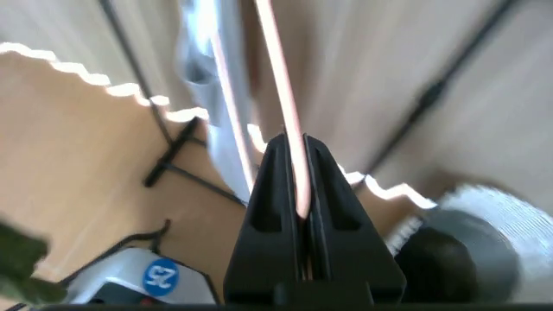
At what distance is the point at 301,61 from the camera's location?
75.4 centimetres

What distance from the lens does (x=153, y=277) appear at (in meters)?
0.77

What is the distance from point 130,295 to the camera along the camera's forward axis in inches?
29.60

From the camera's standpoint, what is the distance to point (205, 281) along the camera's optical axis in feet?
2.63

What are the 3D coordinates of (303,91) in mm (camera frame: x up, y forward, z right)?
(203, 854, 85)

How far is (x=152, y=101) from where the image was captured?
1244 millimetres

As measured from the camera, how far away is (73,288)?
76.1cm

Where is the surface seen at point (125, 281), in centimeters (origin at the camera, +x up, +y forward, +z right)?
(-33.6, 76.4, -41.0)

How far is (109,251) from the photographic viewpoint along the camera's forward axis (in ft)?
3.41

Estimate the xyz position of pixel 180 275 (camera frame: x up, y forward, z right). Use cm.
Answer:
(-33.0, 79.2, -26.9)

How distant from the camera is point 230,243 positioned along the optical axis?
1095mm

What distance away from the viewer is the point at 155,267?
0.79 meters
